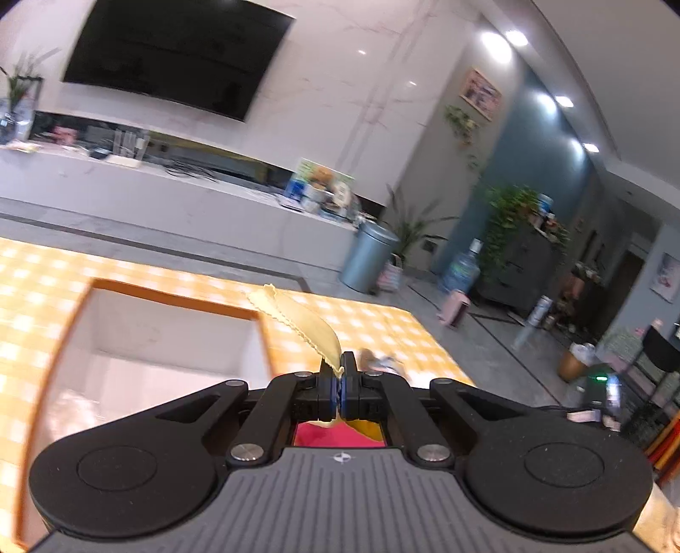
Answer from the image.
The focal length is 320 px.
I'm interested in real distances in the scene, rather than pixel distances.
> How far is point (451, 75) to point (413, 35)?
The straight-line distance between point (451, 75) and point (413, 35) is 0.49 m.
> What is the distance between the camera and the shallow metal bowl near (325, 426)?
No shallow metal bowl in view, so I can't say.
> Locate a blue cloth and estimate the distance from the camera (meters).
There isn't a blue cloth in this view.
> Find a grey bin and give the pixel.
(370, 255)
> Which sits closer to the camera, point (213, 312) or point (495, 95), in this frame?
Of point (213, 312) and point (495, 95), the camera is closer to point (213, 312).
